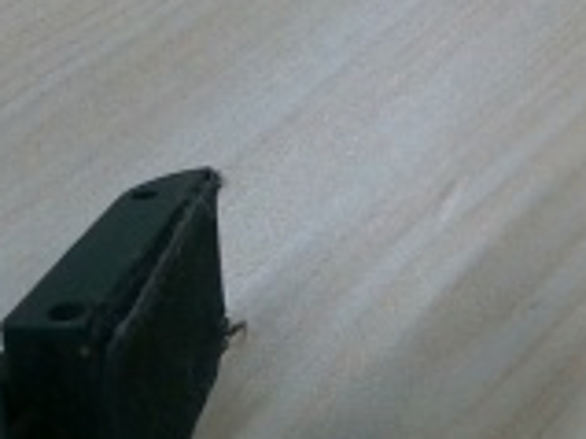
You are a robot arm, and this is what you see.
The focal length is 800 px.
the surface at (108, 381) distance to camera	2.7in
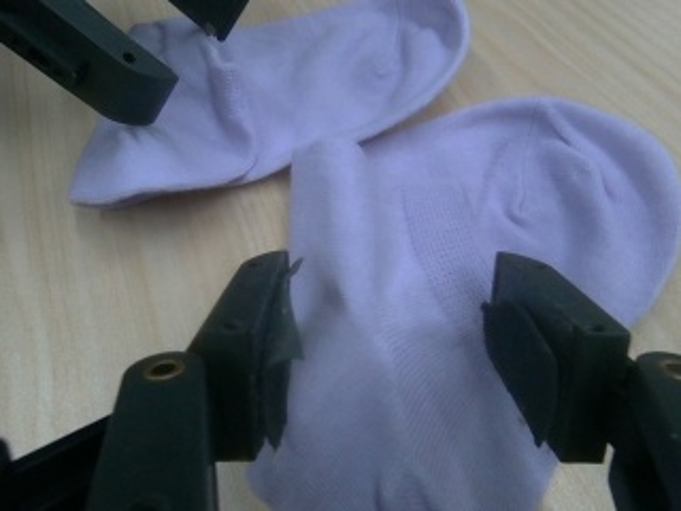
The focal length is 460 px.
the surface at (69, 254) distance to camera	5.5in
